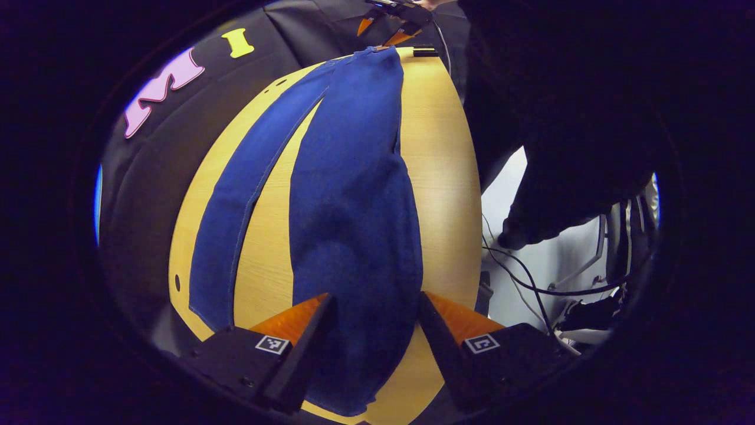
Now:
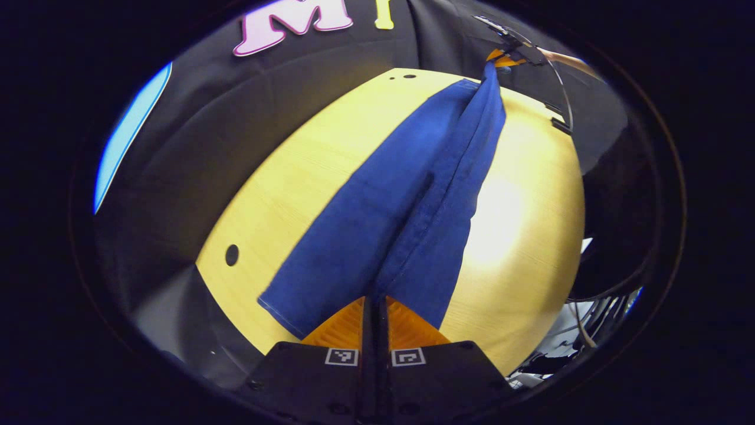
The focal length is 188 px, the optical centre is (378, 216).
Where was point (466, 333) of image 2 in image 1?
[283, 307]
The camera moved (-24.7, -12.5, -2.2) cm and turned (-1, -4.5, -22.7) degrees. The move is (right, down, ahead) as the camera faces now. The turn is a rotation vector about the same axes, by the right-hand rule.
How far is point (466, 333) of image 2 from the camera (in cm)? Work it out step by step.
Match in image 1: (283, 307)
Lens distortion: too large to triangulate
Depth ≈ 19.3 cm
